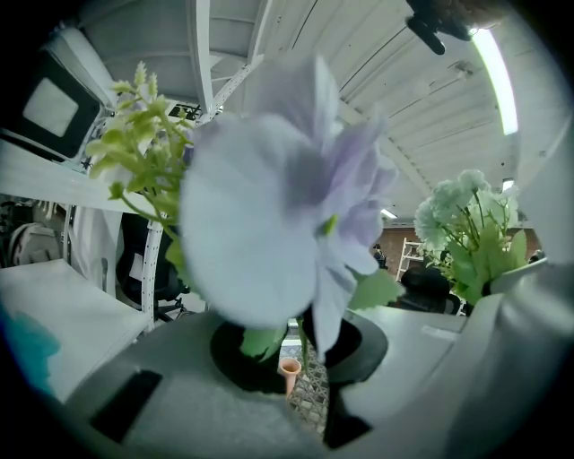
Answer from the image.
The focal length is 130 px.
the spot at pixel (413, 246) distance from lens: 331 centimetres
the spot at pixel (175, 289) depth from viewpoint: 66 centimetres
the spot at pixel (392, 156) distance from lens: 165 centimetres
farther from lens, the spot at pixel (396, 194) or the spot at pixel (405, 180): The spot at pixel (396, 194)
farther one between the spot at pixel (178, 305) and the spot at pixel (171, 299): The spot at pixel (178, 305)
the spot at pixel (413, 246) to the spot at pixel (405, 180) dist: 237 centimetres
